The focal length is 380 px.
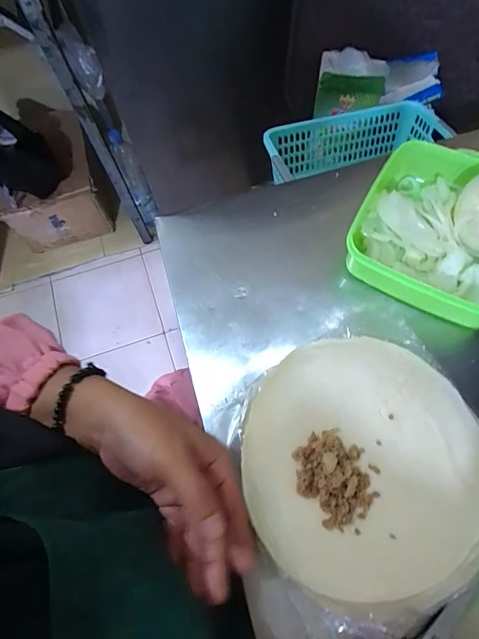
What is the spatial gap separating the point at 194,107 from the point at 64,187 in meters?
0.44

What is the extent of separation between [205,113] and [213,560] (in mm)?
1178

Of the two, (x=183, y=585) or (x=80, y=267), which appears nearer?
(x=183, y=585)

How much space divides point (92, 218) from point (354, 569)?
1196 millimetres

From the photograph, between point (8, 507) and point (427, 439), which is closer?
point (8, 507)

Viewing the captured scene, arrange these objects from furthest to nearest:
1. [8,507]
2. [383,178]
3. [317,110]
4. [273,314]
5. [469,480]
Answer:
1. [317,110]
2. [273,314]
3. [383,178]
4. [469,480]
5. [8,507]

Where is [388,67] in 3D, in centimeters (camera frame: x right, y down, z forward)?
(24.9, -41.9, 64.3)

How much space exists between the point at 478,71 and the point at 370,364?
0.64 m

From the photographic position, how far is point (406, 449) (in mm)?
274

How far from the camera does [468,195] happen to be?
325 mm

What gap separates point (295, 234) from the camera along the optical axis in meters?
0.47

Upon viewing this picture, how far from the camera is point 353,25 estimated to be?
671 mm

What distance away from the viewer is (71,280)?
4.116 feet

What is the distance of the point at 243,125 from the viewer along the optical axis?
120.3 cm

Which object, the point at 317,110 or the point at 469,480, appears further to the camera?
the point at 317,110

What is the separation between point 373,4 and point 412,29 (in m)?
0.08

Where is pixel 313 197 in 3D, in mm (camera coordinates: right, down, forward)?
(84, -137, 433)

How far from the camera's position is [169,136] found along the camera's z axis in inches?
45.98

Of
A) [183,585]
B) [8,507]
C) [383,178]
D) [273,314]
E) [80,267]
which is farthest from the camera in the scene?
[80,267]

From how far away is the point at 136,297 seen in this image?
1238 mm

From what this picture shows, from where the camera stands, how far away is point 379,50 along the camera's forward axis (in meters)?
0.68

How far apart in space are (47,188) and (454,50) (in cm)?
103.9

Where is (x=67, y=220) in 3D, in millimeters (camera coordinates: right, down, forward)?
(-522, -302, 1207)
